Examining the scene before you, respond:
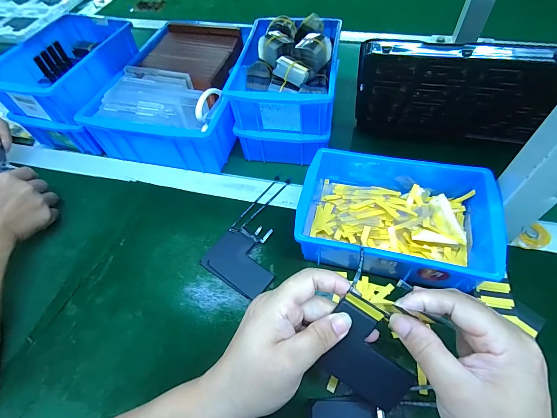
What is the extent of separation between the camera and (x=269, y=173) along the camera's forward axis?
45.1cm

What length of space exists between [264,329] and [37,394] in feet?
0.883

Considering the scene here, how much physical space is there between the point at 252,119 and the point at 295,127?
0.056 metres

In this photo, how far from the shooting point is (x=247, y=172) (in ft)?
1.501

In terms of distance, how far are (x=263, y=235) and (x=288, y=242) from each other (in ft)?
0.109

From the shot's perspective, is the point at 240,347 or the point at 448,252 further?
the point at 448,252

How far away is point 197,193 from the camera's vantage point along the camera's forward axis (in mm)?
434

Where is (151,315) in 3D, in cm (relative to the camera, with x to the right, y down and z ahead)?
(-14.0, 11.7, 33.8)

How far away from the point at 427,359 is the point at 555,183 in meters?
0.212

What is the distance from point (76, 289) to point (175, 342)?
0.468 ft

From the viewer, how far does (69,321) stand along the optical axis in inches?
13.36

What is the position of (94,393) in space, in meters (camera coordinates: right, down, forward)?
(-0.178, 0.178, 0.297)

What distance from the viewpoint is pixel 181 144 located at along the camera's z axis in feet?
1.362

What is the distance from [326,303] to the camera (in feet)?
0.742

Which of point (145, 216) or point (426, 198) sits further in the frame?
point (145, 216)

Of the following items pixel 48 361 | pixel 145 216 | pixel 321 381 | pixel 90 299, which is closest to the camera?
pixel 321 381

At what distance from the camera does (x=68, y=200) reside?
1.464 ft

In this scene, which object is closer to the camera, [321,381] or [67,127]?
[321,381]

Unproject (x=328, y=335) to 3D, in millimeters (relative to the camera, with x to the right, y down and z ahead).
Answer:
(34, 87, 208)

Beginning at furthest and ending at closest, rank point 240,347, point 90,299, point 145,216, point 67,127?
point 67,127 → point 145,216 → point 90,299 → point 240,347

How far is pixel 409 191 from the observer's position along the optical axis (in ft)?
1.243

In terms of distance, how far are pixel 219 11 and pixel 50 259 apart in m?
0.724

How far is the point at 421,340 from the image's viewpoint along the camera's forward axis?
18.9 cm
